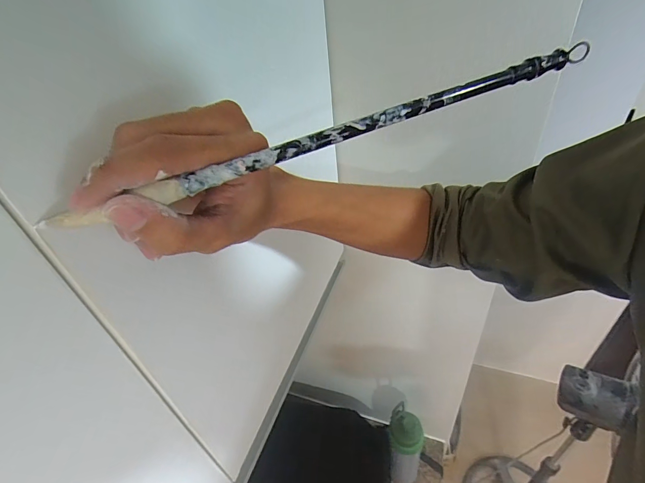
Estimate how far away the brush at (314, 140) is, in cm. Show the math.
Edge pixels: (52, 227), (589, 49)
Actual size parallel to the image plane ≈ 27.4 cm
Size in pixels = √((589 - 52)² + (227 - 49)²) = 566 px
Focal length ≈ 340 px
Depth = focal length · actual size / size in pixels = 340 · 27.4 / 566 = 16.5 cm
